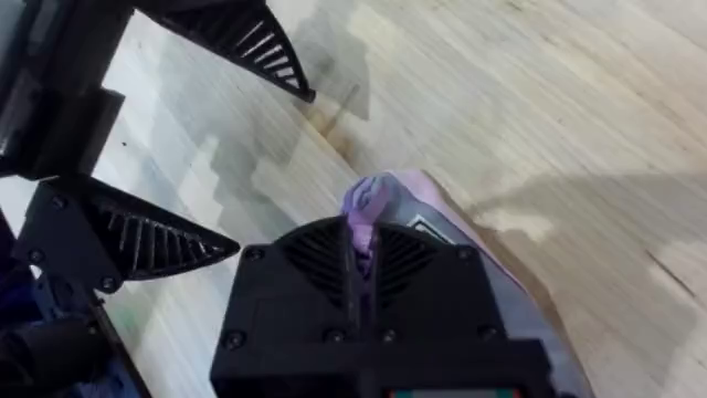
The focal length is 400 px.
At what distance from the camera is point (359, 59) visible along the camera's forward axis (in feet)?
0.954

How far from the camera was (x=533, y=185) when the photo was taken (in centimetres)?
24.0

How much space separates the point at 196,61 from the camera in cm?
35.9

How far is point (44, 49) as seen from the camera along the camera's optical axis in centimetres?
17.1

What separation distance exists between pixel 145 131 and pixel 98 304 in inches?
7.14

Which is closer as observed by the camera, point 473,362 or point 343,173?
point 473,362

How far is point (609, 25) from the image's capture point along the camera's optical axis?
0.742 ft

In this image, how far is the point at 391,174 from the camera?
0.806 feet

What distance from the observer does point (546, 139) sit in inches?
9.38

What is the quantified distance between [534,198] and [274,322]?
0.180 metres

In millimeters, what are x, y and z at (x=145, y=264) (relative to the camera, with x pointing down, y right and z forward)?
(38, -114, 216)

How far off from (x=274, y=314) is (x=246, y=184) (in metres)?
0.224

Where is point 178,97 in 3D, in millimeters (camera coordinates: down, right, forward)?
(-87, -163, 367)

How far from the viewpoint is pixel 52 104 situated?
18.9cm

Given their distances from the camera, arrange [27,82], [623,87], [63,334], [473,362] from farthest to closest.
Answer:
[63,334] > [623,87] > [27,82] > [473,362]

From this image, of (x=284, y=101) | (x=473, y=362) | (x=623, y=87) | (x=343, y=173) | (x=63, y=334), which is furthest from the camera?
(x=63, y=334)

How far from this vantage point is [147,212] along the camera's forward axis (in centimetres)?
22.0

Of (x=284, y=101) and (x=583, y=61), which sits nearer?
(x=583, y=61)

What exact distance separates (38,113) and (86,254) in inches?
2.78

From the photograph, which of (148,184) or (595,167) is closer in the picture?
(595,167)

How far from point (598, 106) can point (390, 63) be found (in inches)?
5.17

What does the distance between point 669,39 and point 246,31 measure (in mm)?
222

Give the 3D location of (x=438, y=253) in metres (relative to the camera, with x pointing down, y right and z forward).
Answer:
(0.022, 0.029, 0.147)
